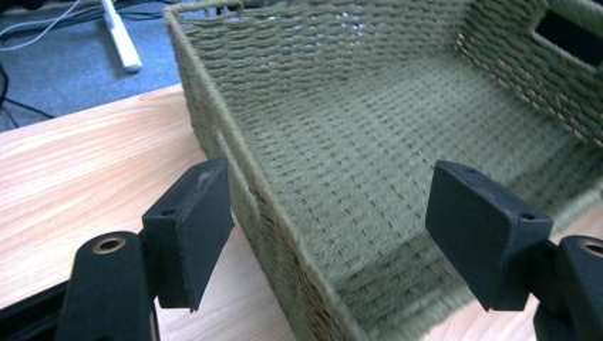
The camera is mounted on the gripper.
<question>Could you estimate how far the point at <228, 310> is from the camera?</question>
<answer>8.4 in</answer>
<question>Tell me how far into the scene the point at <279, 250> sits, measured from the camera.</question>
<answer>5.9 in</answer>
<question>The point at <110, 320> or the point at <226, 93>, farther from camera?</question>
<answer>the point at <226, 93></answer>
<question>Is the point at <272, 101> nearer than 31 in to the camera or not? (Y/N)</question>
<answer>Y</answer>
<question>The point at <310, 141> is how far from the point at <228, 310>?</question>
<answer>6.8 in</answer>
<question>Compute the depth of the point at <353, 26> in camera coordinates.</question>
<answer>12.8 in</answer>
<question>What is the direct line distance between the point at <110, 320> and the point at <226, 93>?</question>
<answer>10.9 in</answer>
